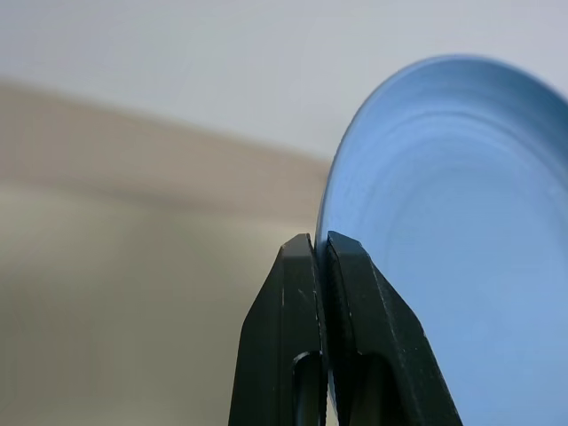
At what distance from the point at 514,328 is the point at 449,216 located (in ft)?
0.172

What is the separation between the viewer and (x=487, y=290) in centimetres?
14.1

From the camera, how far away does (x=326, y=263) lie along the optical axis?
8.9 cm

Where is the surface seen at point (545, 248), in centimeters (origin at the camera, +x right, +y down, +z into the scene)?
(12.7, 1.7, 16.8)

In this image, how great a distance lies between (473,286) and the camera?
0.453 feet

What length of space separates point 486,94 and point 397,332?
147 millimetres

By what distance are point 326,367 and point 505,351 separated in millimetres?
110

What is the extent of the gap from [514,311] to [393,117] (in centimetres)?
9.5

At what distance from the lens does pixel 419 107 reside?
0.149m

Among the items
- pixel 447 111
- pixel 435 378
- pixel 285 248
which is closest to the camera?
pixel 435 378

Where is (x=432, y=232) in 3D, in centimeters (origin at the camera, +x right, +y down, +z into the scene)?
(5.9, 0.8, 13.9)

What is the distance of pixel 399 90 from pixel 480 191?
2.41 inches

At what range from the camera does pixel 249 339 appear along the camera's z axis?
0.206 ft

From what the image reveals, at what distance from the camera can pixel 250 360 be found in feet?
0.198

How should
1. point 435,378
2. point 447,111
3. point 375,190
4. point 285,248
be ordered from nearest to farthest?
1. point 435,378
2. point 285,248
3. point 375,190
4. point 447,111

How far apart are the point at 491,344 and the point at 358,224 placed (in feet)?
0.234

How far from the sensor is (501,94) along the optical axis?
166mm

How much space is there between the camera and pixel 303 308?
6.7cm

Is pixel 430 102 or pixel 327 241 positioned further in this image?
pixel 430 102

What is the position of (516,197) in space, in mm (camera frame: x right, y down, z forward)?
(113, -8, 169)

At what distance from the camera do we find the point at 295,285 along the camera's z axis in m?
0.073

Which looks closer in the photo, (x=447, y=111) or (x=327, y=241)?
(x=327, y=241)

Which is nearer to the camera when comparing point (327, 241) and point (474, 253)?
point (327, 241)
